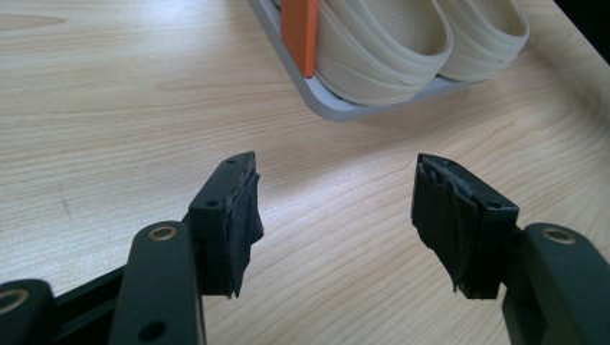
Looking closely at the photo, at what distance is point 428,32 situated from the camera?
0.702 ft

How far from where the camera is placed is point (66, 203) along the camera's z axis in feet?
0.453

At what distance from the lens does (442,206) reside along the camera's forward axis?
0.291 feet

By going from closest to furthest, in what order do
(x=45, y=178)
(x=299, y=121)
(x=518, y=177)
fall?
(x=45, y=178) < (x=299, y=121) < (x=518, y=177)

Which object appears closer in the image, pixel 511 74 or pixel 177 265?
pixel 177 265

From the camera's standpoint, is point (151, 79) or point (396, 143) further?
point (396, 143)

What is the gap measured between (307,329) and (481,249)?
0.351 ft

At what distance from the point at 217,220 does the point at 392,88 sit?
0.157m

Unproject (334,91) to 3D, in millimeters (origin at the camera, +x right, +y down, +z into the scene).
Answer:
(20, -55, 211)

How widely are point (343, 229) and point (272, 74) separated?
116 millimetres

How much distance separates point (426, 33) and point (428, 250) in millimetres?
147

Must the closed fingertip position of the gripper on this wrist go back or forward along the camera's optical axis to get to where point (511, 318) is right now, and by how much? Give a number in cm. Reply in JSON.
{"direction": "back", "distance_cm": 4.2}

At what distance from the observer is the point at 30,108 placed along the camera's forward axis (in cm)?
14.9

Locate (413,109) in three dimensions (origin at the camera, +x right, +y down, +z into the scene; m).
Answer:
(0.090, -0.052, 0.258)

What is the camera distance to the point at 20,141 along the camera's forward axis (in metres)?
0.142

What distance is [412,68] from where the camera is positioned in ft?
0.606

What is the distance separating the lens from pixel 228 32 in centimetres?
21.7

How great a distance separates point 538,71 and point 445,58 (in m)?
0.278

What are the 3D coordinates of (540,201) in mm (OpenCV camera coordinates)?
(205, 25, 270)

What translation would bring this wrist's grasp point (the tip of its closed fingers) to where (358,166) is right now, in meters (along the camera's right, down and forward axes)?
(0.026, -0.006, 0.099)

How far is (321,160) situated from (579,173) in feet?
0.952

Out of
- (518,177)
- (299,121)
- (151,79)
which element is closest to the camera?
(151,79)

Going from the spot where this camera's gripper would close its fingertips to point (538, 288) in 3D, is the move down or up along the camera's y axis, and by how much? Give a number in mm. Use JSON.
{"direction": "down", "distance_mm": 20}

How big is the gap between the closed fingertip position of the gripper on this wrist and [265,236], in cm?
7.0

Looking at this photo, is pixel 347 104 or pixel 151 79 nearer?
pixel 151 79

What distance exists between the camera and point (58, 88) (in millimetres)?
158

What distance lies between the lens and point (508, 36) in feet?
0.763
